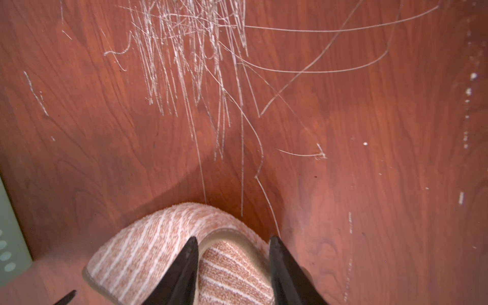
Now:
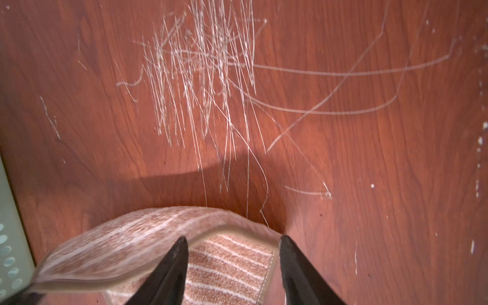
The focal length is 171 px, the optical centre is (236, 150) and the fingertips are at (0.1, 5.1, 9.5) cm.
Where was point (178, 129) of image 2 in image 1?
[170, 97]
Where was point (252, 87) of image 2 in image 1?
[244, 49]
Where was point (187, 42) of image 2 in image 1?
[175, 5]
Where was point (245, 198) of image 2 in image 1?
[240, 164]
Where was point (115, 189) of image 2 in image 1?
[107, 165]
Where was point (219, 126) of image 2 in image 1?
[212, 92]
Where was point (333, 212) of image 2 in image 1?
[327, 172]
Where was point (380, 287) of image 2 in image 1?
[374, 244]
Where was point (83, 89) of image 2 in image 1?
[69, 61]
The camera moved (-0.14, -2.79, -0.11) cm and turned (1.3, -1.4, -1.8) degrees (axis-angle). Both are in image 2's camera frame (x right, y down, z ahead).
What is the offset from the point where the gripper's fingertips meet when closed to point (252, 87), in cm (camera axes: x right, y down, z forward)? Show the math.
Same point in image 1: (244, 49)
Lens distortion: small, but non-square pixels can throw off triangulation
Depth ≈ 16.1 cm
Right of the camera ≈ 1.5 cm
Down from the camera ≈ -5.5 cm
Offset = (right, down, depth) - fingertips = (1.5, -5.5, 16.1) - (0.1, 5.1, 9.5) = (1.4, -10.6, 6.6) cm
Between the fingers? no
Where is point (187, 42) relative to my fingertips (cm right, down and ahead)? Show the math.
Same point in image 1: (175, 5)
Lens distortion: small
Without the rotation = (175, 5) rotated by (-1.3, 1.4, 1.8) degrees = (185, 11)
Parallax in y = 11 - 42 = -31 px
Pixels from centre = 11 - 150 = -139 px
Depth = (focal length · move down - pixels from centre · move ahead) / parallax = (171 · (-2.79) - (-139) · (-0.11)) / (-31) = (-477.09 - 15.29) / (-31) = -492.38 / (-31) = 15.9 cm
Right of the camera ≈ -4.6 cm
Down from the camera ≈ -9.3 cm
Offset = (right, down, depth) - fingertips = (-4.6, -9.3, 15.9) - (0.1, 5.1, 9.5) = (-4.7, -14.4, 6.4) cm
Between the fingers? no
